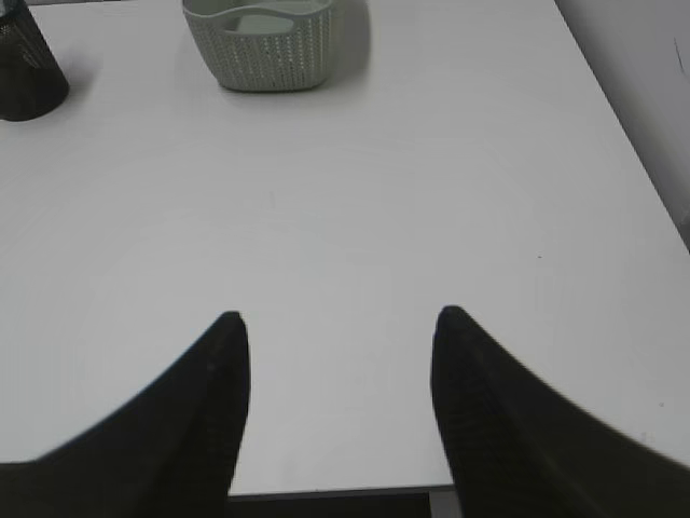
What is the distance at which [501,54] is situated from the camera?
0.55 m

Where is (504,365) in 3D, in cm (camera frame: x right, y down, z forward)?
(2.7, 2.2, 9.2)

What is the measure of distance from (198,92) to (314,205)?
0.20 meters

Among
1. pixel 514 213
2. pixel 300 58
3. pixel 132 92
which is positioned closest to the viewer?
pixel 514 213

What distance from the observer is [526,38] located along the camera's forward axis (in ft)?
1.86

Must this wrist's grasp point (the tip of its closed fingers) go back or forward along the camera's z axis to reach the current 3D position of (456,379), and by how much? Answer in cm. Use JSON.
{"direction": "back", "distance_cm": 2.0}

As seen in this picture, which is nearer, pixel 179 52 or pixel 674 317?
pixel 674 317

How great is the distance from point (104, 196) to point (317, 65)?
227 millimetres

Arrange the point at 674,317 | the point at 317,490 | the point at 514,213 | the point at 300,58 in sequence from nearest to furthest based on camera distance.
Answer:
the point at 317,490 → the point at 674,317 → the point at 514,213 → the point at 300,58

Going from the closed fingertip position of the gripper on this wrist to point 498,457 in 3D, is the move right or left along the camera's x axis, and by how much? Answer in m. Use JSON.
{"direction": "right", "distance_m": 0.024}

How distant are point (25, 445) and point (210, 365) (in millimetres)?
314

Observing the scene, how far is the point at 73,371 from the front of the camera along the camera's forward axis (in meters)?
0.36

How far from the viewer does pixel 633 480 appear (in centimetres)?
6.1

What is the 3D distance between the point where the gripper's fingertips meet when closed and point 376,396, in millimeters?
230

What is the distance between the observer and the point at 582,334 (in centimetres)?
35.9

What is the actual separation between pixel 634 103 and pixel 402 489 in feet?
1.35

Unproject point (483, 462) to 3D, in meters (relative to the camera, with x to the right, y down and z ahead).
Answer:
(0.022, 0.036, 0.087)

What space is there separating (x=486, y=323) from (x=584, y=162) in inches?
7.34

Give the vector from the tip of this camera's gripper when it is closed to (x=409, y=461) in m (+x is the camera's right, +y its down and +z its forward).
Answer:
(0.038, 0.105, 0.193)

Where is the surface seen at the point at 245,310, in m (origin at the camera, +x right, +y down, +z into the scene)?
(-0.073, 0.051, 0.380)

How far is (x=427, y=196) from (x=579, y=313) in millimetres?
145

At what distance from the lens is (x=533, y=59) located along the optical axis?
54.4 cm

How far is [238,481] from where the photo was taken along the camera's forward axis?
12.24 inches

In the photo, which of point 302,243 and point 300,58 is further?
point 300,58

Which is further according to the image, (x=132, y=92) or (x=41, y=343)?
(x=132, y=92)

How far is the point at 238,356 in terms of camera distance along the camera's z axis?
0.357ft

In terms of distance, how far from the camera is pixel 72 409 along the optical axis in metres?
0.34
